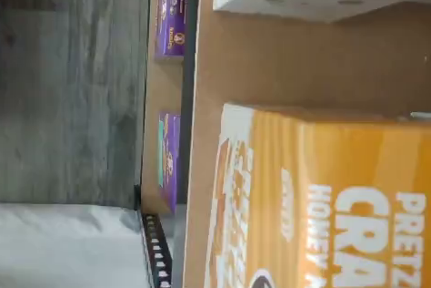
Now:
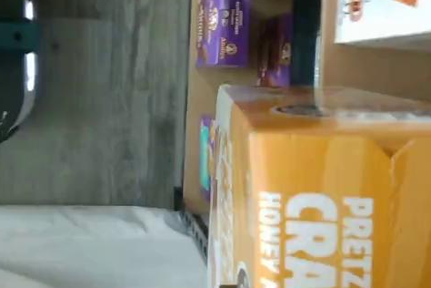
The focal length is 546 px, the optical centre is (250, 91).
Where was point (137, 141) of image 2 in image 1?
[96, 137]
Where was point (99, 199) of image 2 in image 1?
[55, 196]
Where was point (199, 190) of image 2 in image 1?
[157, 189]
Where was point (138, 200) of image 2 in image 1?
[97, 198]
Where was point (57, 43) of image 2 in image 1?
[12, 35]
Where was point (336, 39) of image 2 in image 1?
[214, 6]
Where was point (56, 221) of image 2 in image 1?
[7, 218]
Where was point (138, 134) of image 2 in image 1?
[97, 130]
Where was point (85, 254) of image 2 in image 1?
[37, 254]
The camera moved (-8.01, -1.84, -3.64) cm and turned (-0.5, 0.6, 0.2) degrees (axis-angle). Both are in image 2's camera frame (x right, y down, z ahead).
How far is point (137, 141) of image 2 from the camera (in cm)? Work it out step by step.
Match in image 1: (96, 137)
Lens distortion: small
Corrected for the turn = (96, 137) rotated by (0.5, -0.6, -0.2) degrees = (90, 133)
Shift in x = 90 - 137 = -47 px
Pixels from centre = 90 - 250 = -160 px
Depth = (focal length * move right - pixels from centre * move ahead) / shift = (546 * (-8.01) - (-160) * (-3.64)) / (-47) = (-4373.46 - 582.4) / (-47) = -4955.86 / (-47) = 105.4 cm
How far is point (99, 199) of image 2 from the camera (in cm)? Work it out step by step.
Match in image 1: (55, 196)
Lens distortion: small
Corrected for the turn = (55, 196) rotated by (0.5, -0.6, -0.2) degrees = (49, 192)
Shift in x = 49 - 99 = -50 px
Pixels from centre = 49 - 250 = -201 px
Depth = (focal length * move right - pixels from centre * move ahead) / shift = (546 * (-8.01) - (-201) * (-3.64)) / (-50) = (-4373.46 - 731.64) / (-50) = -5105.1 / (-50) = 102.1 cm
